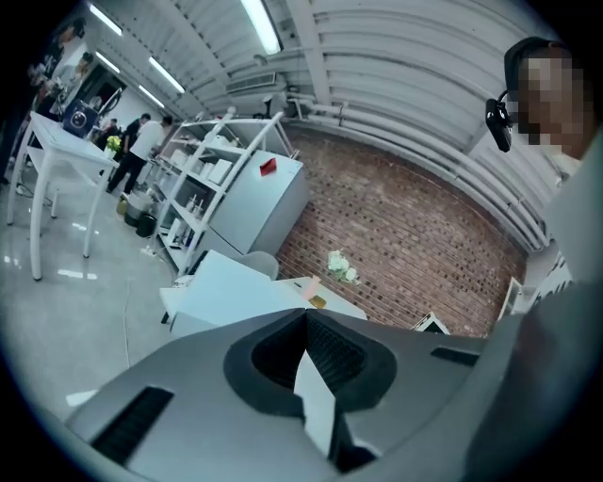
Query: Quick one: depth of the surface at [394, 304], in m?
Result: It's roughly 1.222 metres from the lens.
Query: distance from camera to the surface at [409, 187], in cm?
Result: I'd estimate 138.7 centimetres.
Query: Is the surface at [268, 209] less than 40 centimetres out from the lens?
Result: No.
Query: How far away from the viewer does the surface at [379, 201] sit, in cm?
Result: Looks like 144.7 centimetres.
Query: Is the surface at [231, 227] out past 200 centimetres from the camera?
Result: No.
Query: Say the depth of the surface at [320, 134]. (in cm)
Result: 181.2 centimetres from the camera.
